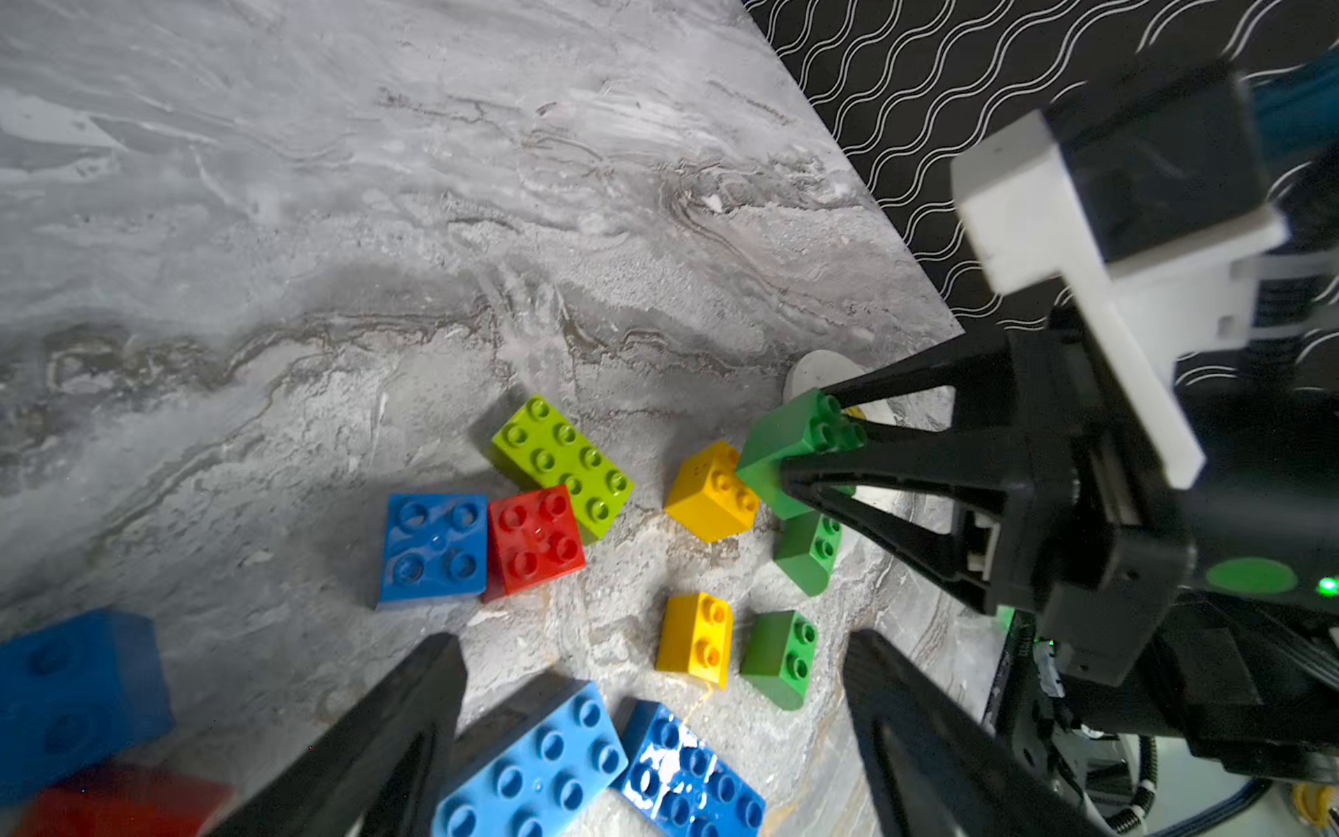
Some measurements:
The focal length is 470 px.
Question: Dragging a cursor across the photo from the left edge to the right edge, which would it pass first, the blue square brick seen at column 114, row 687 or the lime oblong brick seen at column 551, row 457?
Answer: the blue square brick

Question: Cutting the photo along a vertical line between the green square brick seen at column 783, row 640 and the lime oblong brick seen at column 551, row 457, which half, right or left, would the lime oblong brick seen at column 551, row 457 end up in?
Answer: left

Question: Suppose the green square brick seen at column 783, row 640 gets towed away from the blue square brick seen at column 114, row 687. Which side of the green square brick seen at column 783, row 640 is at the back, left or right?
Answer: left

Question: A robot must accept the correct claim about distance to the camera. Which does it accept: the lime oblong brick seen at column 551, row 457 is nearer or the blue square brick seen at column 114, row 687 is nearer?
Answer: the blue square brick is nearer

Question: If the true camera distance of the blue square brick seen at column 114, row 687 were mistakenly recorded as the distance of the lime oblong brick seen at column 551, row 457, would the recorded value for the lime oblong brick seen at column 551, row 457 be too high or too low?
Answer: too low

